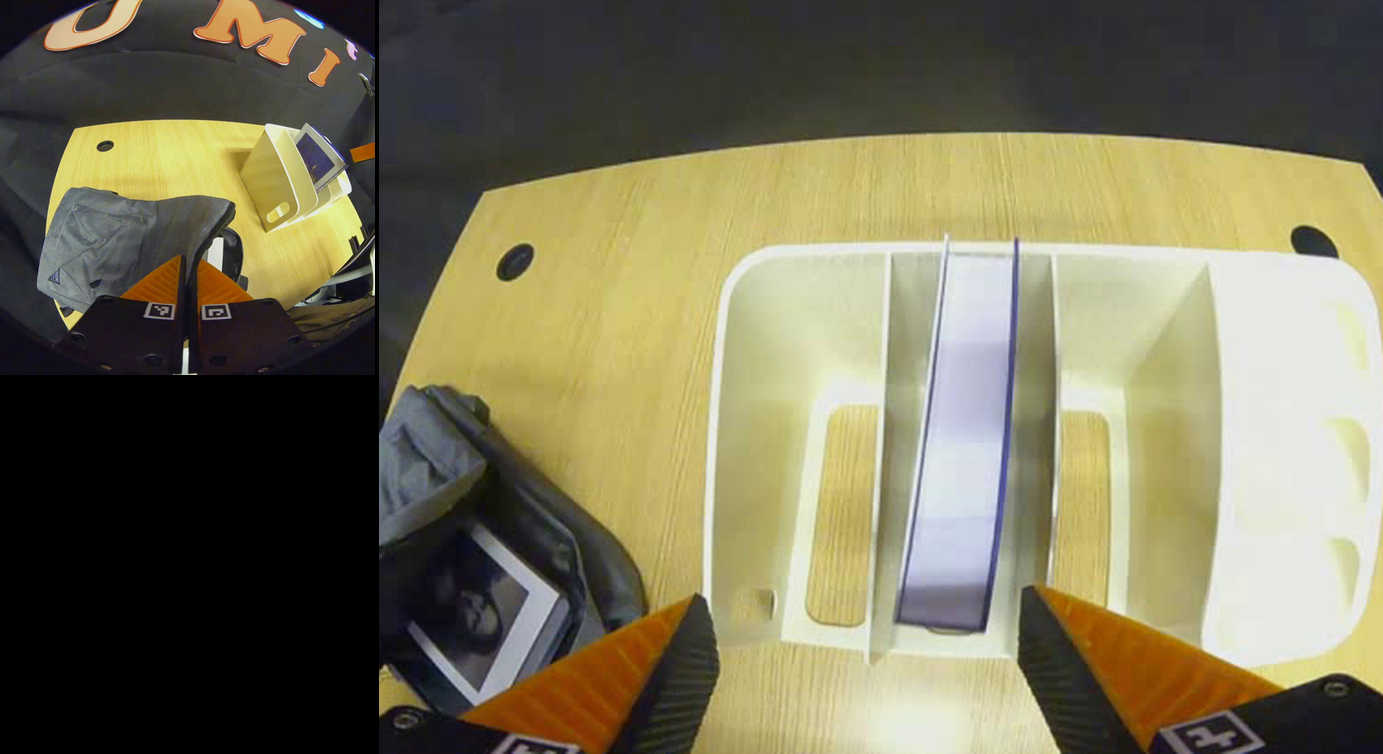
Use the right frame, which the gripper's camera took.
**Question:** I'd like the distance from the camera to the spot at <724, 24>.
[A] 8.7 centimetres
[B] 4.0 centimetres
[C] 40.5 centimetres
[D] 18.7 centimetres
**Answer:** [C] 40.5 centimetres

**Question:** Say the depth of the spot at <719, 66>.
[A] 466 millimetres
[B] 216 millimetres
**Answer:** [A] 466 millimetres

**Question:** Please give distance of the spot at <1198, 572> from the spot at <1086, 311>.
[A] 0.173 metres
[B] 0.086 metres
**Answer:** [A] 0.173 metres

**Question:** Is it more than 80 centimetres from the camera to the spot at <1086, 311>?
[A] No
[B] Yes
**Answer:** [A] No

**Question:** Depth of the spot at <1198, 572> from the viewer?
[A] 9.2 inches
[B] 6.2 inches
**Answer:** [A] 9.2 inches

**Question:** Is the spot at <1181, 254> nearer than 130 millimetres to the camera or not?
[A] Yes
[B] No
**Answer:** [B] No

